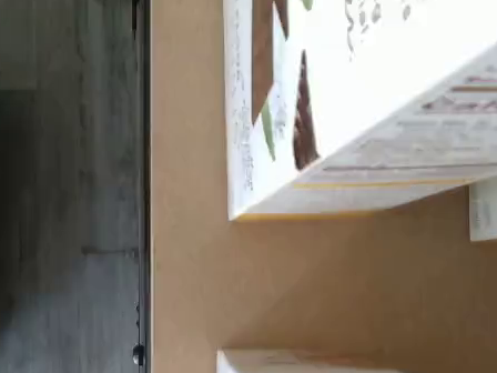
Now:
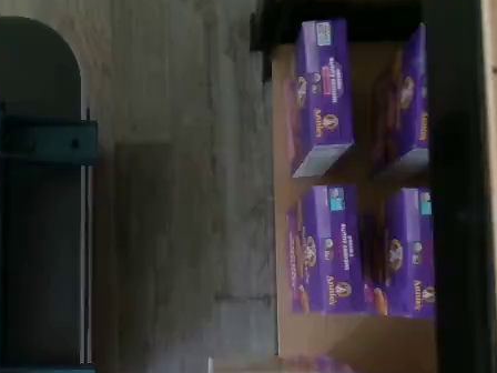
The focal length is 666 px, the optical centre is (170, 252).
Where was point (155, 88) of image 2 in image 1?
[21, 33]
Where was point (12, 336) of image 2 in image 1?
out of view
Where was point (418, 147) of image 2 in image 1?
hidden
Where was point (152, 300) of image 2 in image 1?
[16, 253]
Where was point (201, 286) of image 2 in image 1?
[67, 240]
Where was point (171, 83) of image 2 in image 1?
[37, 28]
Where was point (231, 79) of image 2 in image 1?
[100, 26]
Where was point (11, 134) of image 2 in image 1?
out of view
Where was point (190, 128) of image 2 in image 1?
[57, 76]
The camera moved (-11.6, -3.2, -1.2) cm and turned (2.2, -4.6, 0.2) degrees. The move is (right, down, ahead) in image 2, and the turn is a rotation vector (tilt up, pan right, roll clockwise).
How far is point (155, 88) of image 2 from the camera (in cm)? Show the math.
Same point in image 1: (21, 33)
Lens distortion: small
Without the rotation = (21, 33) rotated by (-2.2, 4.6, -0.2) degrees = (77, 64)
Disparity in x = 77 - 155 = -78 px
Pixels from centre = 77 - 170 = -93 px
Depth = (focal length * move right - pixels from centre * move ahead) / disparity = (666 * (-11.6) - (-93) * (-1.2)) / (-78) = (-7725.6 - 111.6) / (-78) = -7837.2 / (-78) = 100.5 cm
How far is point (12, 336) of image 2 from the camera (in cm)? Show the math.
Same point in image 1: out of view, so can't triangulate
Depth: about 66.4 cm
